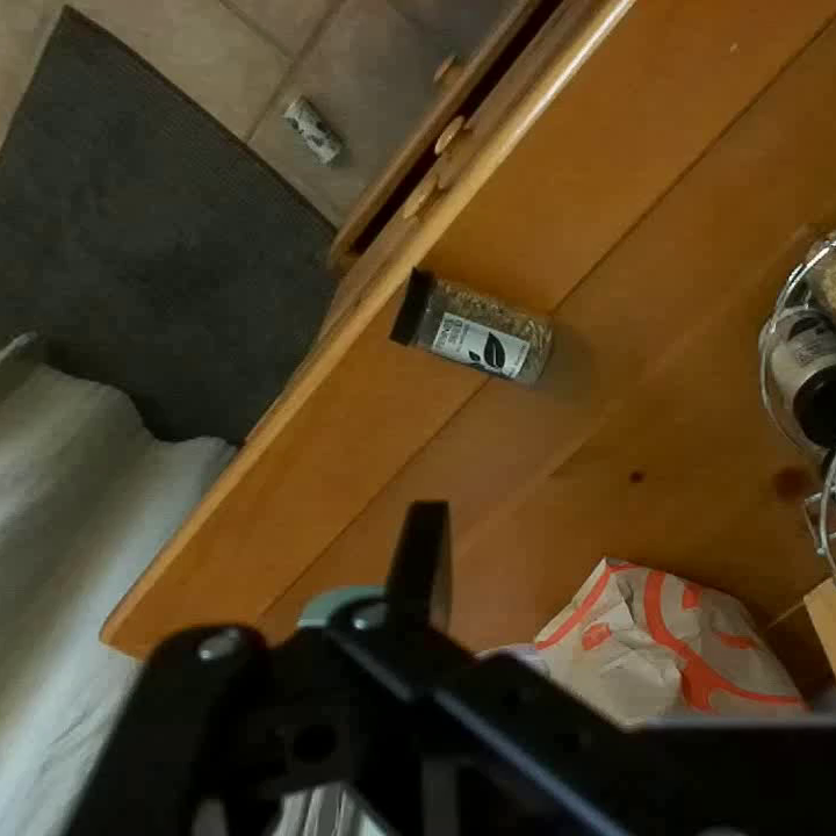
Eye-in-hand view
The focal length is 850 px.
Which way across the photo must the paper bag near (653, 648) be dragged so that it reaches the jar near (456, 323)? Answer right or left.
left
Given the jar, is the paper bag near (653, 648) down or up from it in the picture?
down
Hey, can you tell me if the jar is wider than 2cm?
yes
